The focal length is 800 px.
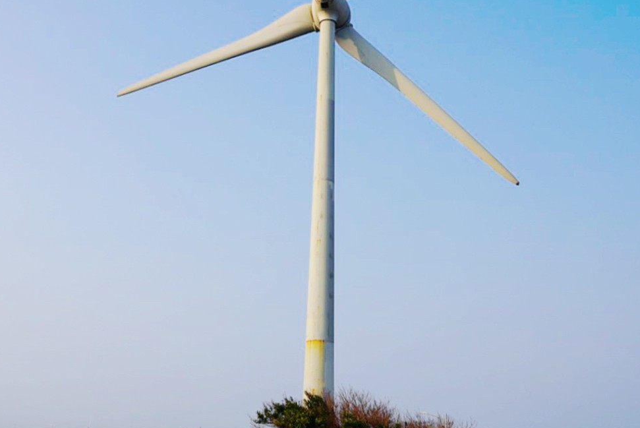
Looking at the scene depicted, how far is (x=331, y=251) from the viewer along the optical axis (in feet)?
133

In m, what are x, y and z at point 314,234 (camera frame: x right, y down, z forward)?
(-0.31, 1.01, 40.47)

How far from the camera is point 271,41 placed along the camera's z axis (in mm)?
46405

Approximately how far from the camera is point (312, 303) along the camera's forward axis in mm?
39403

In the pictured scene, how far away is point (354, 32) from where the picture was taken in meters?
46.9

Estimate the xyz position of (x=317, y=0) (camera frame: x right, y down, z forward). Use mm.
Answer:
(-154, -12240, 45338)

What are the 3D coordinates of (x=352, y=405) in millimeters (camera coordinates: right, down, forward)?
(975, 5785, 24510)

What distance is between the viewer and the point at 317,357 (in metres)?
38.5

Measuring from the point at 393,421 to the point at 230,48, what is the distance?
91.0 ft

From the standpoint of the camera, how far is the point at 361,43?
46.5 m

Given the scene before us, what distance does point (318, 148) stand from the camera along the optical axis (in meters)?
42.0

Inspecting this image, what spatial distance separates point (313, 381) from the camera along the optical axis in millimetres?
38125

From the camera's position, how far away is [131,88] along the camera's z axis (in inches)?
1794
